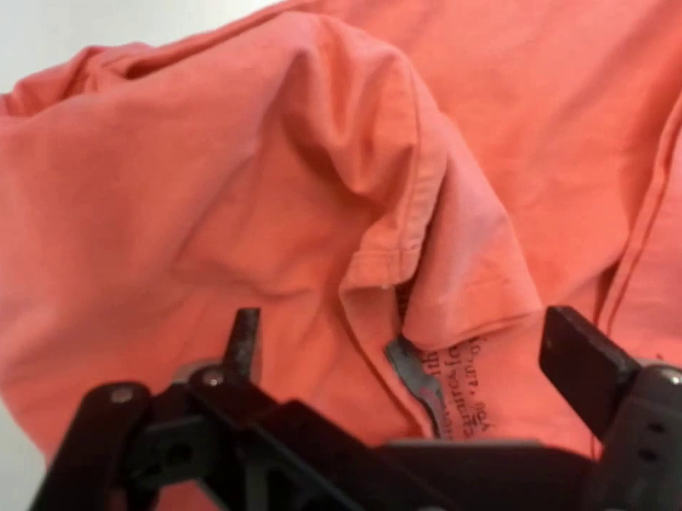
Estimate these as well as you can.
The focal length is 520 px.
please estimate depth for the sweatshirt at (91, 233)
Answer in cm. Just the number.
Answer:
15.4
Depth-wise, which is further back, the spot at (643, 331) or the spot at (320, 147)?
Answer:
spot at (643, 331)
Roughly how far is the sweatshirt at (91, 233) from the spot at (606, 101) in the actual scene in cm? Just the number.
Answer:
20.2
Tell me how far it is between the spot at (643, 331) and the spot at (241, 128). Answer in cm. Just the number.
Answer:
18.6
